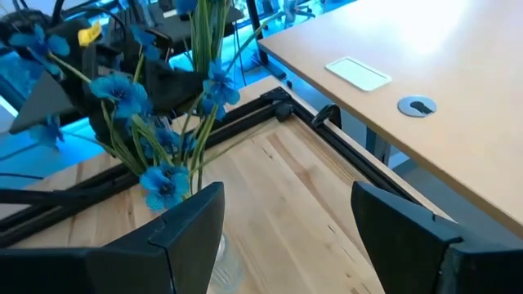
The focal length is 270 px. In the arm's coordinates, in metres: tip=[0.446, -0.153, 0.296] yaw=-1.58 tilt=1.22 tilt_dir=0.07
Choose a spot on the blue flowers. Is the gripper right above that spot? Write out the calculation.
Blue flowers: pixel (164, 155)
Going straight down, the gripper lands: below the image
Gap right in the image: about -0.119 m
Gap up in the image: about 0.108 m
Image right, in the arm's axes = (cos(yaw), sin(yaw)) = (cos(-1.58), sin(-1.58)) = (-0.009, -1.000)
Image up, in the arm's axes = (-sin(yaw), cos(yaw)) = (1.000, -0.009)
Move = gap right * image right + gap up * image up = -0.119 * (-0.009, -1.000) + 0.108 * (1.000, -0.009) = (0.109, 0.118) m
New position = tip + move = (0.446, -0.153) + (0.109, 0.118) = (0.555, -0.035) m
Distance to move = sqrt(0.109^2 + 0.118^2) = 0.161 m
Lined up (within 0.02 m)? 0.161 >= 0.02, so no
